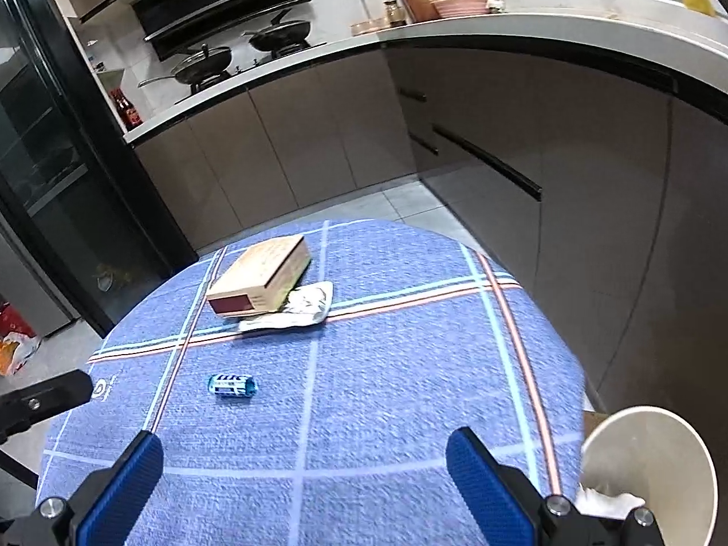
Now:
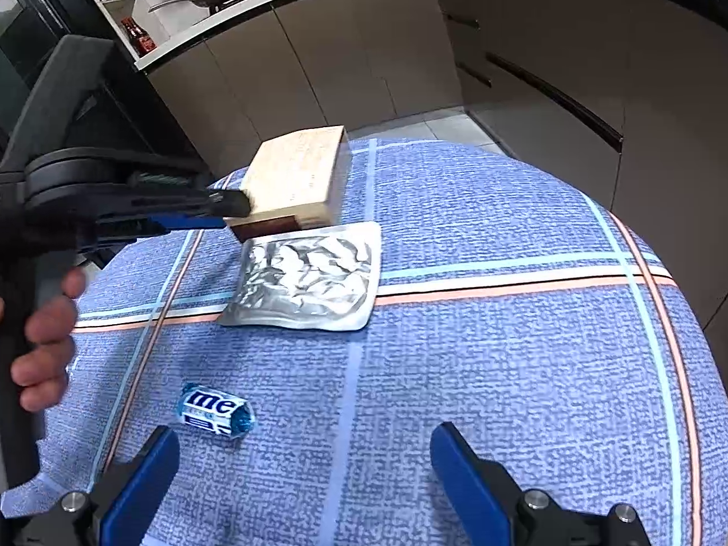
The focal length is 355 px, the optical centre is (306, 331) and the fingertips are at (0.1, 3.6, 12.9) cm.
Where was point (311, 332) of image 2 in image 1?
[289, 338]
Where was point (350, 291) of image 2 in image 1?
[312, 311]
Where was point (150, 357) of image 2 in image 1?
[180, 366]
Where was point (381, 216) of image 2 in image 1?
[329, 273]
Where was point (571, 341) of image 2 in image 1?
[437, 326]
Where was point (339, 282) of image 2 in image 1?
[306, 308]
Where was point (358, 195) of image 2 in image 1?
[315, 260]
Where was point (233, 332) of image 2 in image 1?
[240, 343]
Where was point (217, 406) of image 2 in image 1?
[236, 378]
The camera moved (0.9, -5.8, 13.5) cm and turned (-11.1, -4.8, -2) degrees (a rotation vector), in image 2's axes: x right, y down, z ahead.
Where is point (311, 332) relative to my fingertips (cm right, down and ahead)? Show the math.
Same point in image 1: (289, 338)
Lens distortion: small
With the camera's turn undone = (289, 338) rotated by (11.1, 4.8, 2) degrees = (320, 268)
Disparity in y = 268 - 332 = -64 px
Pixels from centre = 268 - 331 = -63 px
Depth = (focal length · move down - pixels from centre · move ahead) / disparity = (355 · (-5.8) - (-63) · 13.5) / (-64) = (-2059 - (-850.5)) / (-64) = -1208.5 / (-64) = 18.9 cm
Right of the camera = (x - centre x) · depth / focal length = (311 - 306) · 18.9 / 355 = 0.3 cm
Down from the camera = (y - centre y) · depth / focal length = (332 - 331) · 18.9 / 355 = 0.1 cm
From the fingertips = (right, down, depth) - fingertips = (0.3, 0.1, 18.9) - (0.1, 3.6, 12.9) = (0.2, -3.5, 6.0) cm
Between the fingers? no
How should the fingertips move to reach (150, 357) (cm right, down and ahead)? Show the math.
Same point in image 1: (180, 366)
Lens distortion: small
With the camera's turn undone = (180, 366) rotated by (11.1, 4.8, 2) degrees = (213, 293)
Disparity in y = 293 - 357 = -64 px
Pixels from centre = 293 - 331 = -38 px
Depth = (focal length · move down - pixels from centre · move ahead) / disparity = (355 · (-5.8) - (-38) · 13.5) / (-64) = (-2059 - (-513)) / (-64) = -1546 / (-64) = 24.2 cm
Right of the camera ≈ -11.5 cm
Down from the camera ≈ 1.9 cm
From the fingertips = (right, down, depth) - fingertips = (-11.5, 1.9, 24.2) - (0.1, 3.6, 12.9) = (-11.6, -1.7, 11.3) cm
Between the fingers? no
